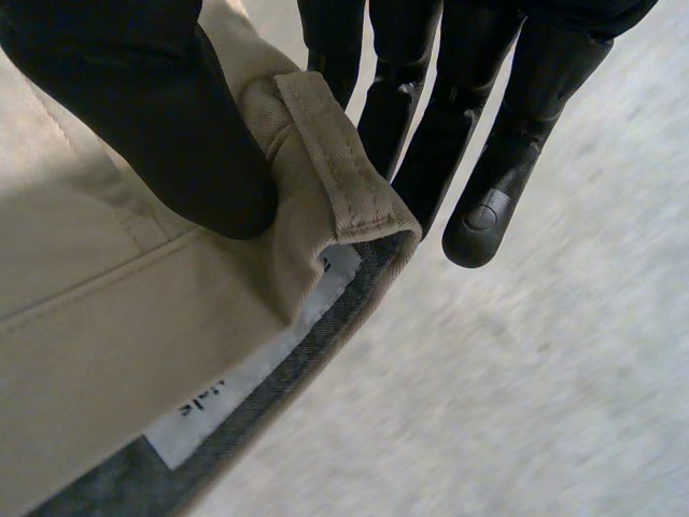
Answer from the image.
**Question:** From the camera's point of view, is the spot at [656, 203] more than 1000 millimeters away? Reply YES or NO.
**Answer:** NO

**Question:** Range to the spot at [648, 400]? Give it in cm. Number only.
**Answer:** 58

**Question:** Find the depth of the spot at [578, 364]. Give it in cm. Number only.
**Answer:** 60

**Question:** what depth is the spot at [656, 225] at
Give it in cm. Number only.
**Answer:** 62

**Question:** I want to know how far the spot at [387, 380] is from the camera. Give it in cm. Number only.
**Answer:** 62

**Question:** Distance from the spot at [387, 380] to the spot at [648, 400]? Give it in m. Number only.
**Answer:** 0.36

